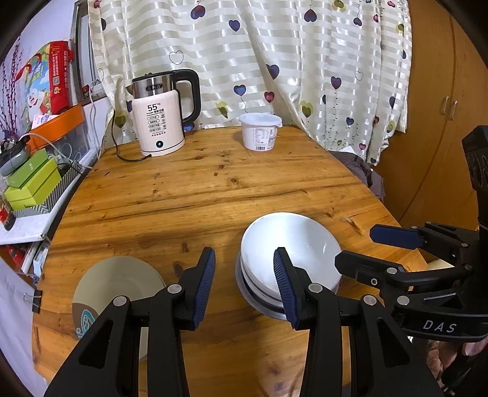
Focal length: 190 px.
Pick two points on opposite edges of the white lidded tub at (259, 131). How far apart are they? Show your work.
True span ≈ 9.7 cm
Opposite edges: (241, 132), (277, 132)
Apparent span = 277 - 241 = 36 px
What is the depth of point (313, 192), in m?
0.378
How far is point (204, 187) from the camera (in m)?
0.383
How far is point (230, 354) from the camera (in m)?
0.162
